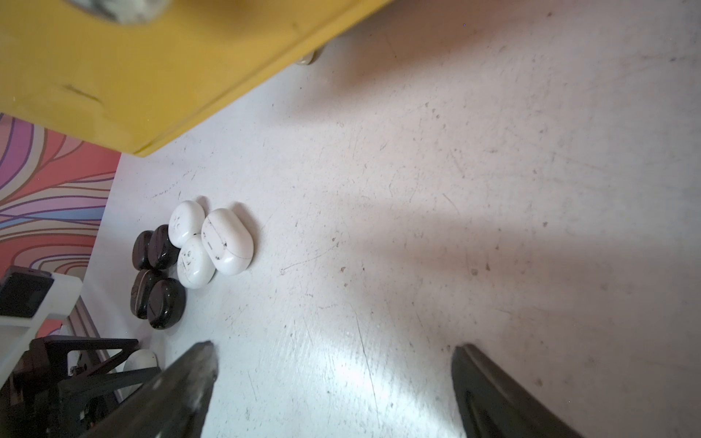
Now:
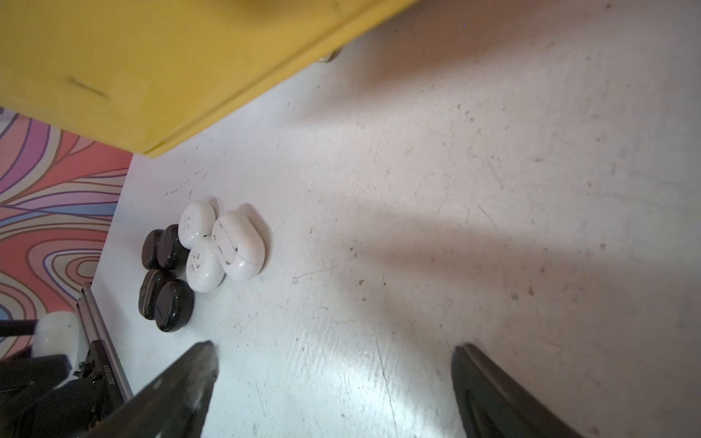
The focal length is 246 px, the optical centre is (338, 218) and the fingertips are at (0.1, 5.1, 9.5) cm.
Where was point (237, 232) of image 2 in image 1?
[225, 229]
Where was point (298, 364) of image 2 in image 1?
[287, 349]
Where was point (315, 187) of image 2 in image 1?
[300, 182]
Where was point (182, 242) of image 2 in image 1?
[172, 242]
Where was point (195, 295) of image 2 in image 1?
[187, 292]
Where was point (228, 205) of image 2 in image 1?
[217, 203]
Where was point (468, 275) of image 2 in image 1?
[435, 256]
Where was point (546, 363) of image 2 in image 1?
[500, 328]
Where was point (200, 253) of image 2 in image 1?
[191, 250]
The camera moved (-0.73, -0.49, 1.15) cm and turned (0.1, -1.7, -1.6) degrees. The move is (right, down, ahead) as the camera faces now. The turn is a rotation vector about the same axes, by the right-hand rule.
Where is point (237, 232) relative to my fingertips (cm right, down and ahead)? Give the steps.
Same point in image 1: (225, 229)
Lens distortion: small
Corrected for the turn = (225, 229) rotated by (-0.1, 1.7, 1.6) degrees = (233, 226)
Parallax in y = 226 - 232 = -6 px, too small to triangulate
Depth by eye: about 19.8 cm
Right of the camera = (x - centre x) * depth / focal length = (237 - 338) * 19.8 / 246 = -8.1 cm
Down from the camera = (y - centre y) * depth / focal length = (232 - 218) * 19.8 / 246 = 1.1 cm
Offset = (right, down, depth) - fingertips = (-8.1, 1.1, 19.8) - (0.1, 5.1, 9.5) = (-8.2, -4.0, 10.3) cm
Between the fingers? no
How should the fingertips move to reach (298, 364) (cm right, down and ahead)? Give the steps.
Same point in image 1: (287, 349)
Lens distortion: small
Corrected for the turn = (287, 349) rotated by (-0.1, 1.7, 1.6) degrees = (291, 347)
Parallax in y = 347 - 364 = -17 px
Pixels from centre = 347 - 218 = 129 px
Depth = (focal length * move down - pixels from centre * move ahead) / parallax = (246 * (-0.49) - 129 * 1.15) / (-17) = (-120.54 - 148.35) / (-17) = -268.89 / (-17) = 15.8 cm
Right of the camera: about -2.6 cm
Down from the camera: about 8.7 cm
Offset = (right, down, depth) - fingertips = (-2.6, 8.7, 15.8) - (0.1, 5.1, 9.5) = (-2.7, 3.6, 6.3) cm
Between the fingers? no
